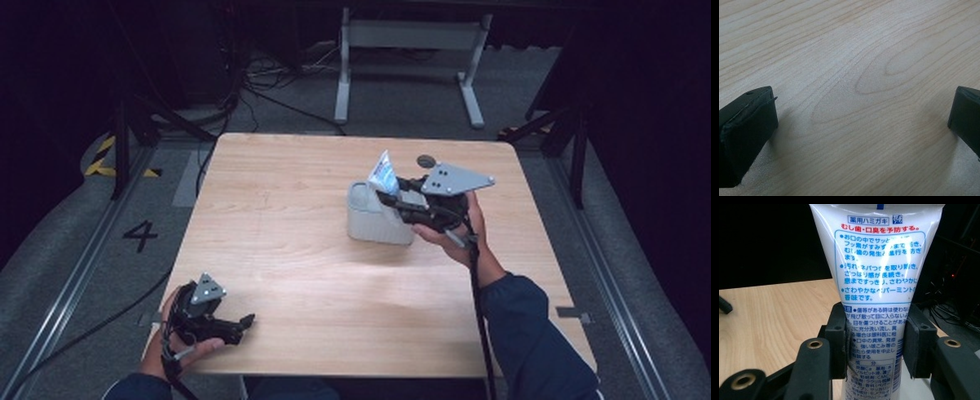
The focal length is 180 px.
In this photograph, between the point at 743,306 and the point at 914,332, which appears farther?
the point at 743,306

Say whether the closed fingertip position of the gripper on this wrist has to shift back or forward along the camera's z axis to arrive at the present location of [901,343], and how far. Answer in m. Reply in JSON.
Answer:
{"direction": "back", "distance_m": 0.028}

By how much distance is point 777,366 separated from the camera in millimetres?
298

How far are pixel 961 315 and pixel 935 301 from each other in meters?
0.28

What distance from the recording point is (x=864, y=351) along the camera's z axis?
82 mm

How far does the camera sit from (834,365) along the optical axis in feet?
0.25

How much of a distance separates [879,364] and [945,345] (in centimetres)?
3.2

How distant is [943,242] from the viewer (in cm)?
104.5

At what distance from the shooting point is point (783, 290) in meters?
0.47

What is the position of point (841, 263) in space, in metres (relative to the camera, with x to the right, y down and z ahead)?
(-0.003, -0.016, 0.073)

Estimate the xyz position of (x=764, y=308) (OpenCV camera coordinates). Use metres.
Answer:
(-0.188, 0.015, 0.406)

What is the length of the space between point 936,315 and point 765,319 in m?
1.66

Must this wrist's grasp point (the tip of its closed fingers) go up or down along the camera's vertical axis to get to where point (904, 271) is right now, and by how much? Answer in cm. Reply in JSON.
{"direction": "up", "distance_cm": 1.9}

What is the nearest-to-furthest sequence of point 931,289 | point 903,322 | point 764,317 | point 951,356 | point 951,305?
point 951,356 → point 903,322 → point 764,317 → point 931,289 → point 951,305

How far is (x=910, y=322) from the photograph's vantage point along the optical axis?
0.257 feet

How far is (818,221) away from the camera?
0.232 feet

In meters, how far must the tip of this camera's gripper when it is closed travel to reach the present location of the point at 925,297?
1.73

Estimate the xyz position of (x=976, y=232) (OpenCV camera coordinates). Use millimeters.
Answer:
(1115, -610, 1476)

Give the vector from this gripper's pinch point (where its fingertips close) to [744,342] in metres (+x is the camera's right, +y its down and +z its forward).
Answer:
(-0.203, 0.066, 0.216)

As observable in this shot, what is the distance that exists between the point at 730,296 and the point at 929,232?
46.7cm

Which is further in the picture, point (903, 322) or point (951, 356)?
point (903, 322)

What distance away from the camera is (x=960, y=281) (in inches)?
67.05

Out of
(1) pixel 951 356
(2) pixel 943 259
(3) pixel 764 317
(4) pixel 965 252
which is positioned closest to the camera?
(1) pixel 951 356

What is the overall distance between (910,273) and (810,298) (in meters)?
0.41

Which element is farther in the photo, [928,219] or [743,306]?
[743,306]

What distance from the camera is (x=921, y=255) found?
72mm
